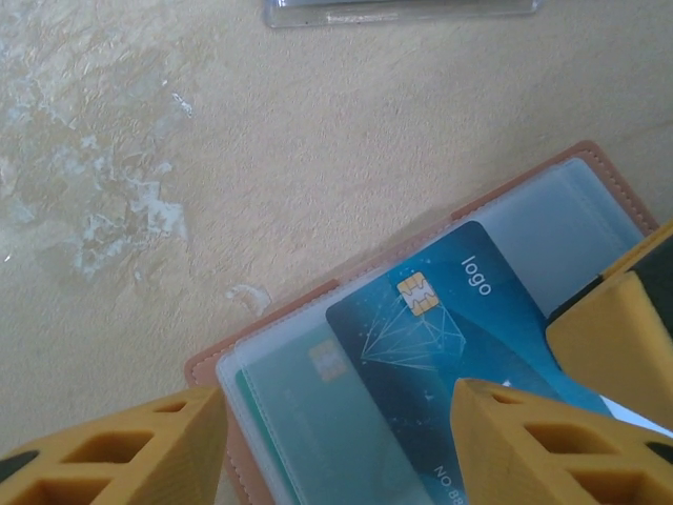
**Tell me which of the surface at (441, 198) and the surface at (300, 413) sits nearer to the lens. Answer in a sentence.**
In the comparison between the surface at (441, 198) and the surface at (300, 413), the closer to the camera is the surface at (300, 413).

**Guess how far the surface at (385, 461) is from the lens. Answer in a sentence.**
The distance between the lens and the surface at (385, 461) is 12 cm.

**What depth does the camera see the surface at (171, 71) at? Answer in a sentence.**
The surface at (171, 71) has a depth from the camera of 16 cm.

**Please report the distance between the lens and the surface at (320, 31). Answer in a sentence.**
Judging by eye, the surface at (320, 31) is 16 cm from the camera.

